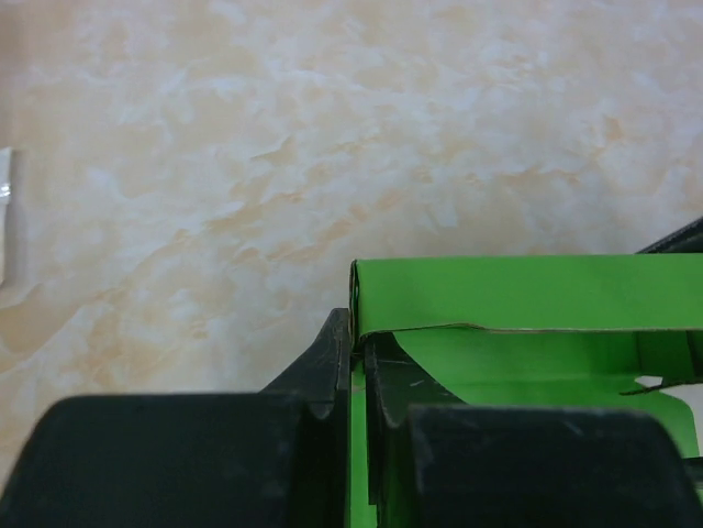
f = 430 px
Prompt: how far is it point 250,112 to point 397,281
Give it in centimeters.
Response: 18.2cm

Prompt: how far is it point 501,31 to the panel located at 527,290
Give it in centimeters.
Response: 25.4cm

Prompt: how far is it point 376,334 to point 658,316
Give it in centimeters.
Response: 7.0cm

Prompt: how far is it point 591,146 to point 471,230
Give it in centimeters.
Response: 10.5cm

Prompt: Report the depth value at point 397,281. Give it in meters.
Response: 0.111m

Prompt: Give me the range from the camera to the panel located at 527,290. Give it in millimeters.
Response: 109mm

